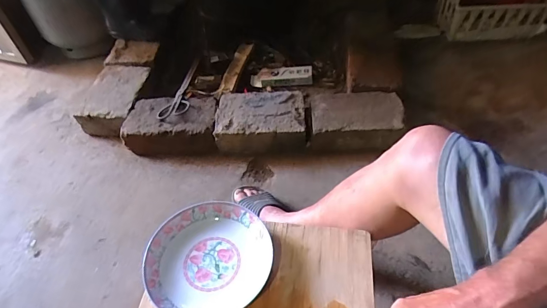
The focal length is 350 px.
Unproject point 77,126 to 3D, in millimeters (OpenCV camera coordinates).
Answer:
(-676, -95, 1201)

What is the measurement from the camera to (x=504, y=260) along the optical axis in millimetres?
332

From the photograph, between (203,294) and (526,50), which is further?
(526,50)

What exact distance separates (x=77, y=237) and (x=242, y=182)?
449 millimetres

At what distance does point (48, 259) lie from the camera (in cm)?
85.3

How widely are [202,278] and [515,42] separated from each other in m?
1.616

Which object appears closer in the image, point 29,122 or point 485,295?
point 485,295

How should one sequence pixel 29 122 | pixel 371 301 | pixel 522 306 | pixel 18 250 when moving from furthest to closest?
pixel 29 122, pixel 18 250, pixel 371 301, pixel 522 306

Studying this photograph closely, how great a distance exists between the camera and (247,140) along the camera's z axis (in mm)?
1031

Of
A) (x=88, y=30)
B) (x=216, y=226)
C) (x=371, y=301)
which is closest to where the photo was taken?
(x=371, y=301)

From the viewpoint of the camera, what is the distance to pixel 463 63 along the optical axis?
4.675ft

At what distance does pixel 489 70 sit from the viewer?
4.602 ft

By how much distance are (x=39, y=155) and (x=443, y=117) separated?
1.297 metres

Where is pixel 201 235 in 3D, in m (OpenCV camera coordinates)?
(-0.109, 0.124, 0.531)

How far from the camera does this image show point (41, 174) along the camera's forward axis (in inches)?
41.91

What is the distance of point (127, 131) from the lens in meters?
1.060

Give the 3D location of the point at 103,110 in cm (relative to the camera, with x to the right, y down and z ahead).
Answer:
(-54.8, -14.2, 112.5)

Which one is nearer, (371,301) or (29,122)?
(371,301)

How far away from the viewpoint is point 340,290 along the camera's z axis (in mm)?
474

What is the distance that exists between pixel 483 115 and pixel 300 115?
59.8 cm

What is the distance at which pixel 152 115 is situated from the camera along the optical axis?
111.7 cm

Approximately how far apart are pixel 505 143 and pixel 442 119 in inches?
7.30

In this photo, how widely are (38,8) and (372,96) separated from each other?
4.425 ft
